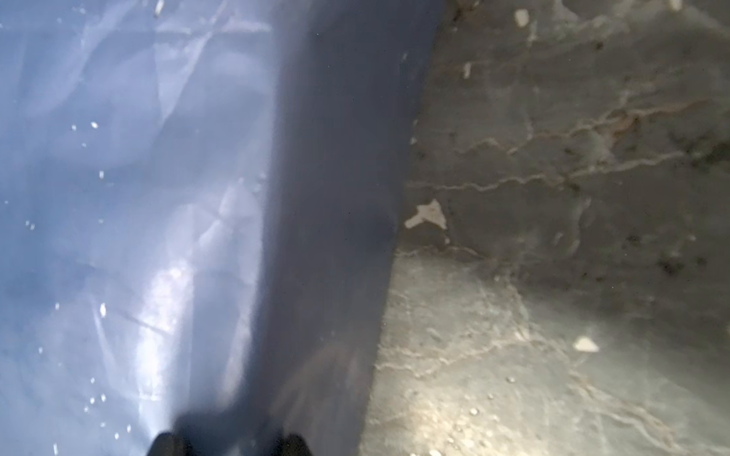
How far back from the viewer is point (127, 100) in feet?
0.237

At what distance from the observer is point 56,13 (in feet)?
0.244

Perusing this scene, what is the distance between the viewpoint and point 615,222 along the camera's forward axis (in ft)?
0.405

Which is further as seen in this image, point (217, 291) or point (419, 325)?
point (419, 325)

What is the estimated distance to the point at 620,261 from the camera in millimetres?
125

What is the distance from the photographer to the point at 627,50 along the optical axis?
0.382ft

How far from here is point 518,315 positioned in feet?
0.439

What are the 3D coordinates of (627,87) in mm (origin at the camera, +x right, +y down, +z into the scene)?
(55, -29, 118)

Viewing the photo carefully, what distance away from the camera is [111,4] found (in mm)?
70

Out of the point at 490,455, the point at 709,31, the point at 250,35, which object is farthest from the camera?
the point at 490,455

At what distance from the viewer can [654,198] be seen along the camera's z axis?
0.120 meters

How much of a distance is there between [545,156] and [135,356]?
4.12 inches

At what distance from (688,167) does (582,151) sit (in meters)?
0.018

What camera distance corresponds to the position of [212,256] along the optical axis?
2.95 inches

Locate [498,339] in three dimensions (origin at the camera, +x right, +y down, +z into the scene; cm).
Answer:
(3.3, 2.7, 13.7)

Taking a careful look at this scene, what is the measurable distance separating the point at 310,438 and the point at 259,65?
81mm

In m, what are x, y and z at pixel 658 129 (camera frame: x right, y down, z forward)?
(0.060, -0.021, 0.118)

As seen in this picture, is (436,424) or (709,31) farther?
(436,424)

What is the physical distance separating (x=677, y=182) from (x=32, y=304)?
14.7cm

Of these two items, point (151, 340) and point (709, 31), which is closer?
point (151, 340)

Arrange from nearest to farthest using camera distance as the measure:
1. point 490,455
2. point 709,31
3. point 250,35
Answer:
1. point 250,35
2. point 709,31
3. point 490,455

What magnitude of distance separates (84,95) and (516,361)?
4.83 inches

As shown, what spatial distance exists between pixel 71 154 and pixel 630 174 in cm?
12.3
